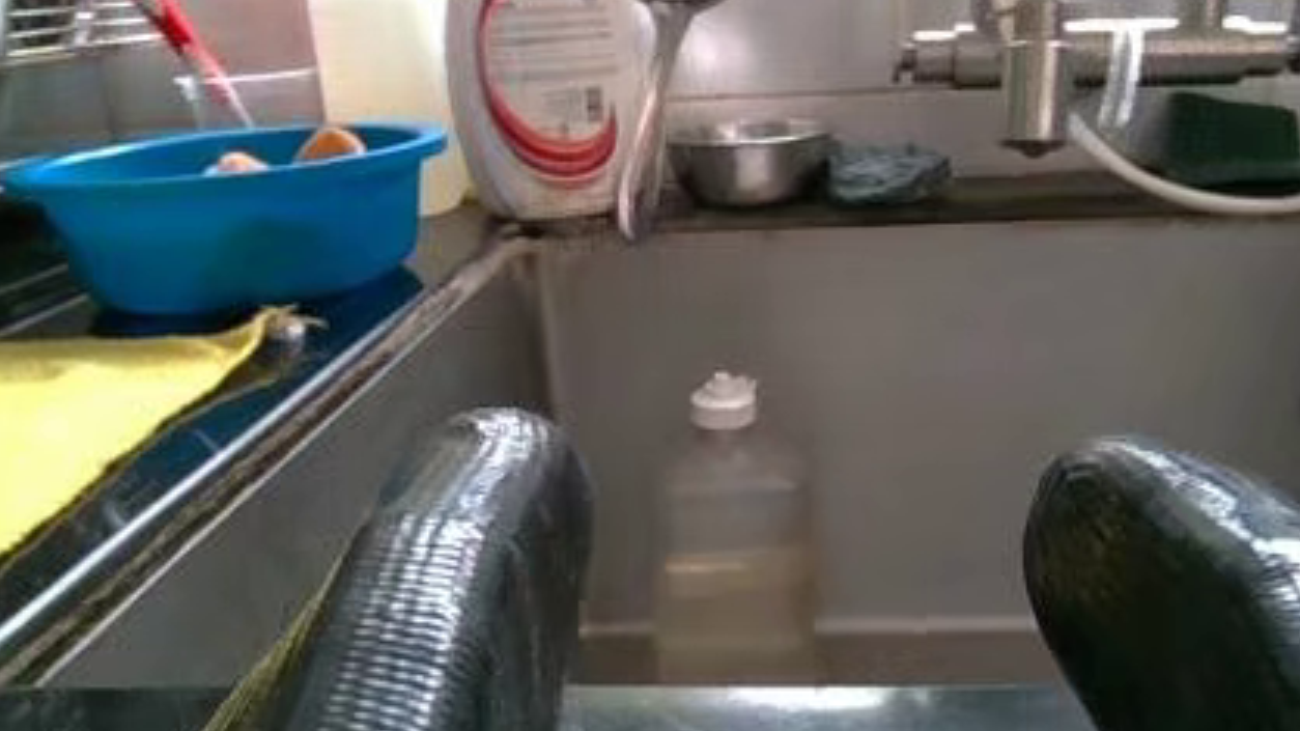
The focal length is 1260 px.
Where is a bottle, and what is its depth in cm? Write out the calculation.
Position in the image: (738, 580)
Endpoints: (663, 528), (810, 528)
Size in pixels = 810 − 663 = 147 px
True size ≈ 6.8 cm
Distance from the camera = focal length × true size ÷ size in pixels = 1260 × 6.8 ÷ 147 = 58.3 cm
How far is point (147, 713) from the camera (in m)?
0.21
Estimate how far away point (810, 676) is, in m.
0.60
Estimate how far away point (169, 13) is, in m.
0.57
